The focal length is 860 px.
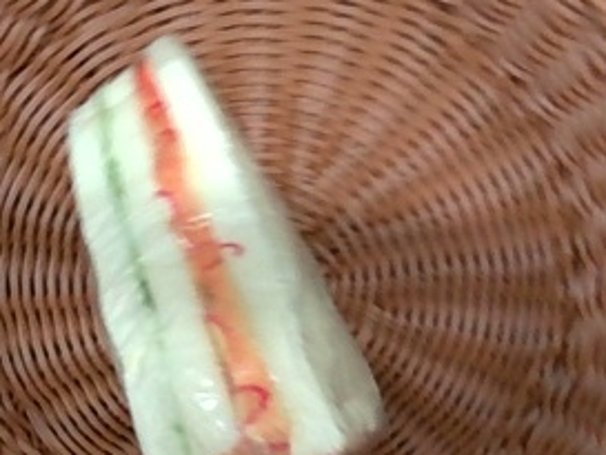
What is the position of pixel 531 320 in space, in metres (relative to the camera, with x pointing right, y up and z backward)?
(0.083, -0.034, -0.309)

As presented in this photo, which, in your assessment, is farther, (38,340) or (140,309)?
(38,340)

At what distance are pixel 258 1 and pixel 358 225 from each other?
83mm

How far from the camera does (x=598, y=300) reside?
29.8cm

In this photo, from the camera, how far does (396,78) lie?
0.974 feet

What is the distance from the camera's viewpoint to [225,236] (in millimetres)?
230

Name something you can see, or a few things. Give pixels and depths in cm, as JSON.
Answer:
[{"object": "basket", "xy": [536, 187], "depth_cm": 30.3}, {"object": "sandwich", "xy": [211, 307], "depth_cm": 21.9}]

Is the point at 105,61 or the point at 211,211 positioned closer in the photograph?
the point at 211,211

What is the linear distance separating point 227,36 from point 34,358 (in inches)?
5.39

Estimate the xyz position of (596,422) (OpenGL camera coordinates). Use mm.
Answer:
(101, -67, -290)

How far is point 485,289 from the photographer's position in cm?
30.6

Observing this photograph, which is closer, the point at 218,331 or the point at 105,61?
the point at 218,331

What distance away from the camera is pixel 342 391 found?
217 mm

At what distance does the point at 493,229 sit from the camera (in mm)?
303

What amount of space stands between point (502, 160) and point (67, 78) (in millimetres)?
153

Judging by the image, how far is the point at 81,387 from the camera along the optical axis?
12.56 inches

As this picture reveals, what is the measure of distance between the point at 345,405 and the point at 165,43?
132 mm

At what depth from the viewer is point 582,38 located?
261mm
